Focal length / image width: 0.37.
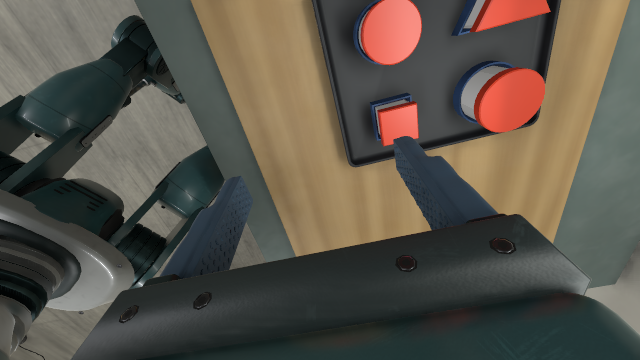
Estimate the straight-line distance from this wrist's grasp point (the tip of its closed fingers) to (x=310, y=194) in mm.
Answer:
195

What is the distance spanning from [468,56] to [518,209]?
24.8 cm

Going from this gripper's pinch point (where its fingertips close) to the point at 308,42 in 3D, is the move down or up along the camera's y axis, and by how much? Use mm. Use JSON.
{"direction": "up", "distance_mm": 133}

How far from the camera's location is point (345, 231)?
1.253 feet

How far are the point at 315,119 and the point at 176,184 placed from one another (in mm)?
399

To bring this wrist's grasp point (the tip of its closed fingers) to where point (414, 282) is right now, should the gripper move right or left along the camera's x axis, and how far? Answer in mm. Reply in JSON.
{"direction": "right", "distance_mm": 21}

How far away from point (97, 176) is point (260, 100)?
144.8 cm

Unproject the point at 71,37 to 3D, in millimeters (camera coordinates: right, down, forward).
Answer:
(-952, -546, 966)

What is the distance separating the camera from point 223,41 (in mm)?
251

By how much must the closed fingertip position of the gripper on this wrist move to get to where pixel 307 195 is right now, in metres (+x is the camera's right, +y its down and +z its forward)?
(-0.016, 0.026, 0.194)

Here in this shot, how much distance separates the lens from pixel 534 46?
252 mm

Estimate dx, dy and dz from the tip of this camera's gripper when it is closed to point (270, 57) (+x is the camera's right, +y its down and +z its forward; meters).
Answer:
(-0.050, -0.121, 0.107)

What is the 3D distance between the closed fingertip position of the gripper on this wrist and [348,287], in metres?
0.101

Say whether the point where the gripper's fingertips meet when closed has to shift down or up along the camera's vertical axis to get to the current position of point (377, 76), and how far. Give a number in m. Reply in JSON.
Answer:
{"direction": "up", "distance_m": 0.103}

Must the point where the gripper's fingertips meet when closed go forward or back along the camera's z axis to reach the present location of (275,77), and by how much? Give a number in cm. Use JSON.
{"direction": "forward", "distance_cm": 11.6}

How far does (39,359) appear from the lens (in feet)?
6.966

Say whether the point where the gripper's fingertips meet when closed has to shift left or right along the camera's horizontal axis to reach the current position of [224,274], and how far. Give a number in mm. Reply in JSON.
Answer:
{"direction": "left", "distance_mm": 25}

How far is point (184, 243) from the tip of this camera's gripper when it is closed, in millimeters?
80

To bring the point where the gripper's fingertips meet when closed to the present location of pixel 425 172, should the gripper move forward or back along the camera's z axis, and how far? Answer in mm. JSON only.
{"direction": "back", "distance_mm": 45}

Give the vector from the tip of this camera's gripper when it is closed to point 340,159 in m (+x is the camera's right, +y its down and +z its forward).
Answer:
(0.027, -0.021, 0.168)
